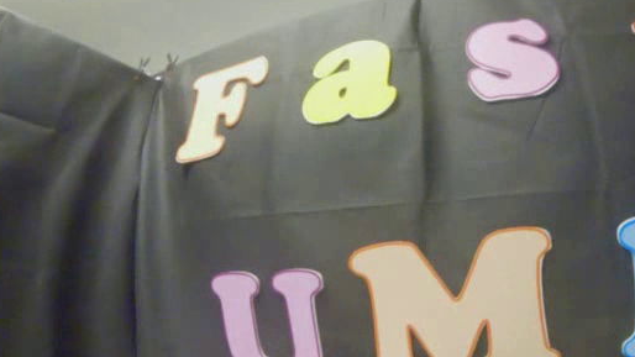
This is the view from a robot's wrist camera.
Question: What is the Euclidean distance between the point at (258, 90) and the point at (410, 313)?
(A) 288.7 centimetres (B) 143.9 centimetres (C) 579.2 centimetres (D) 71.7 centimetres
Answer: D

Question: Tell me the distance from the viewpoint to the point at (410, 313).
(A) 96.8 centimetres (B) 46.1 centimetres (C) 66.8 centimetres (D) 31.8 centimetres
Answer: C

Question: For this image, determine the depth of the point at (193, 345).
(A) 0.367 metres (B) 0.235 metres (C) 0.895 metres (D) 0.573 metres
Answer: C

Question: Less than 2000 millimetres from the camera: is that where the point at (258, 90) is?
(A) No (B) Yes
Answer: B

